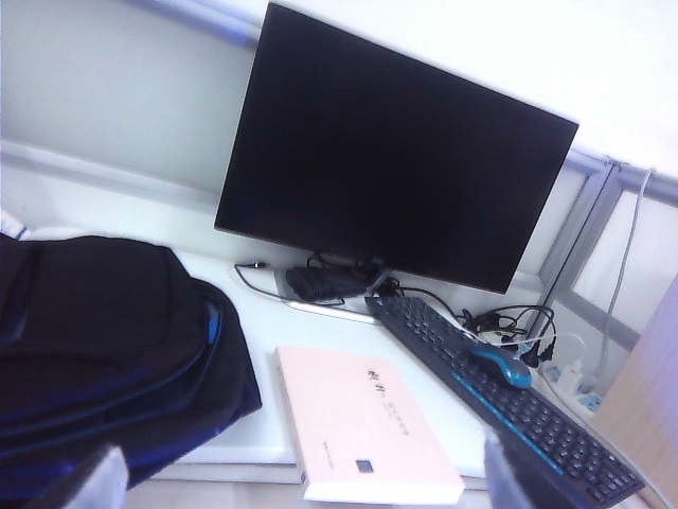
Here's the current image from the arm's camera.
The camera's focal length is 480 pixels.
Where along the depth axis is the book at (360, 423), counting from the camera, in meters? 0.502 meters
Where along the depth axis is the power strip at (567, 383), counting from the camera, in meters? 0.865 meters
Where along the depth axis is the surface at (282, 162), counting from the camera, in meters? 0.718 meters
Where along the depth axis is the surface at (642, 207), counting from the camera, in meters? 0.936 meters
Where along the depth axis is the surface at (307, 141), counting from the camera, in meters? 0.716 meters
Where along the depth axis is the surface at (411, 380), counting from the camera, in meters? 0.663 meters
